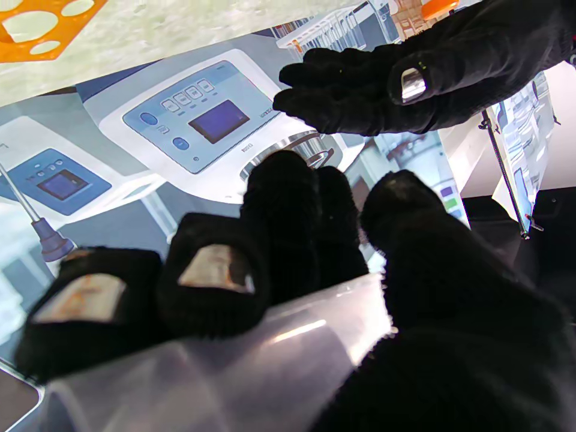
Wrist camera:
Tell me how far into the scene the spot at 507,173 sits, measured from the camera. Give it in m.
It's 1.559 metres away.
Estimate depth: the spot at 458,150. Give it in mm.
That's 2519 millimetres.
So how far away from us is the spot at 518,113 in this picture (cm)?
Looks like 179.8 centimetres.
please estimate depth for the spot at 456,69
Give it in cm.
Roughly 17.0 centimetres from the viewpoint.
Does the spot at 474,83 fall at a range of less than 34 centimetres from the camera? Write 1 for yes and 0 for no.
1
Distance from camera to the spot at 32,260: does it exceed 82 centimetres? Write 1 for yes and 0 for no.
0
